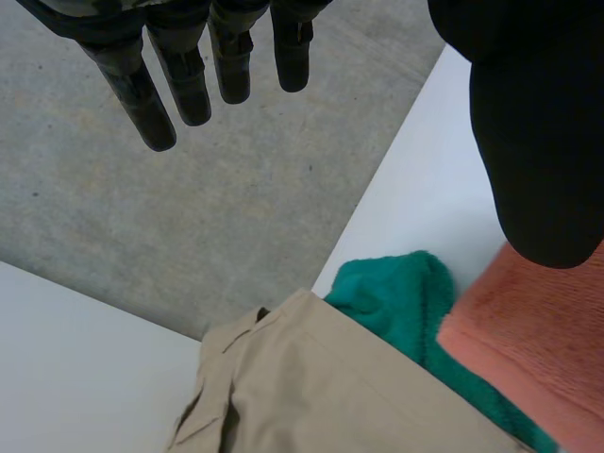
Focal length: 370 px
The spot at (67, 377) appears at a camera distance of 0.50 m.
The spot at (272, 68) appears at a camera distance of 0.56 m.
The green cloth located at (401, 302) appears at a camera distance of 0.26 m.
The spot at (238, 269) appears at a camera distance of 0.64 m.
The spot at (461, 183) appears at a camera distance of 0.35 m.
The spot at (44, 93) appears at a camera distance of 0.54 m.
